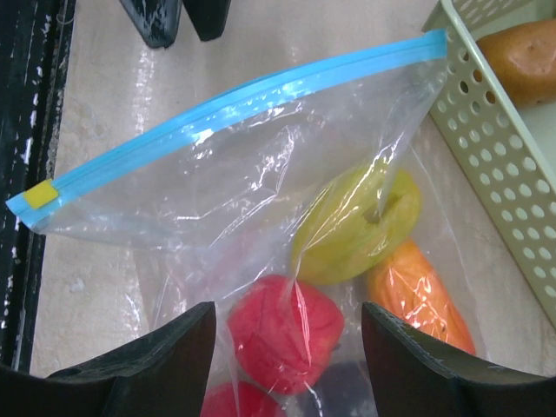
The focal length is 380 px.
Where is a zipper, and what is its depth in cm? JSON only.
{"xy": [281, 87], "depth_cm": 17.8}
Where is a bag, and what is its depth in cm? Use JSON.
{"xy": [307, 156], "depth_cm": 20.2}
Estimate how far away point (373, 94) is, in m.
0.207
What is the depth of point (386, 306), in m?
0.228
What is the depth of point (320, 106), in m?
0.192
